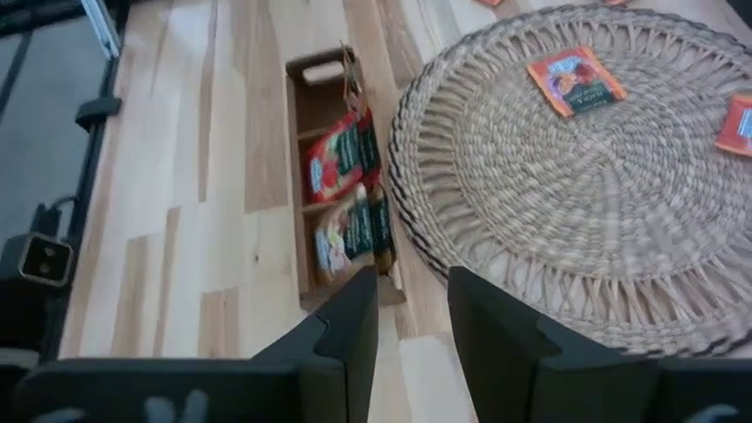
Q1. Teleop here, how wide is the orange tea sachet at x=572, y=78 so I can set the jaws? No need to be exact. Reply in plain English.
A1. Edge to edge, the orange tea sachet at x=572, y=78 spans 7 centimetres.

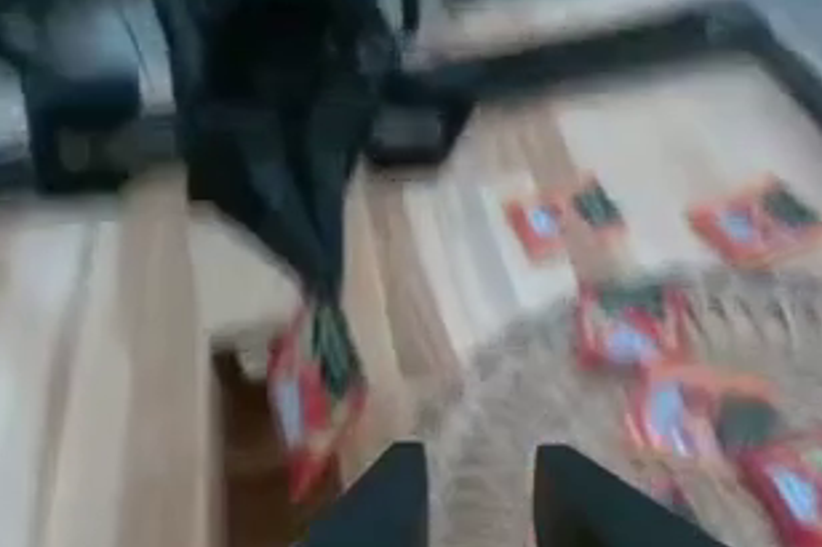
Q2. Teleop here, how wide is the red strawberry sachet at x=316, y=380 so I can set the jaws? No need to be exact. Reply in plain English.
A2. Edge to edge, the red strawberry sachet at x=316, y=380 spans 4 centimetres.

